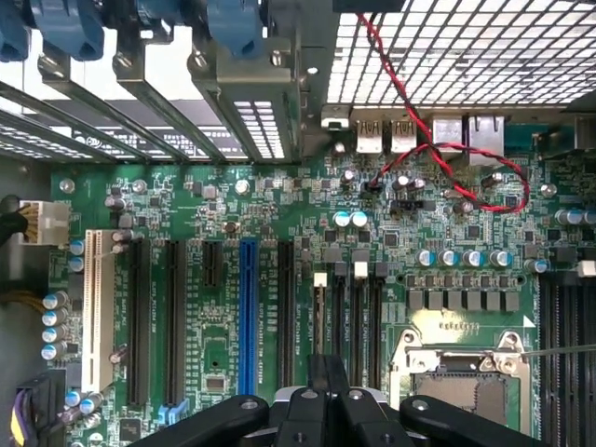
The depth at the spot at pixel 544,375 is 19.9 cm.
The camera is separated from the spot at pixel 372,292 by 20.0 cm.
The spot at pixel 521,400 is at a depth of 20.0 cm.
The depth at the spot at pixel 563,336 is 19.7 cm.
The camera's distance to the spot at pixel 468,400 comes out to 20.0 cm.
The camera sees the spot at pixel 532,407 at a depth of 20.1 cm.
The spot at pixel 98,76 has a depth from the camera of 10.3 cm.
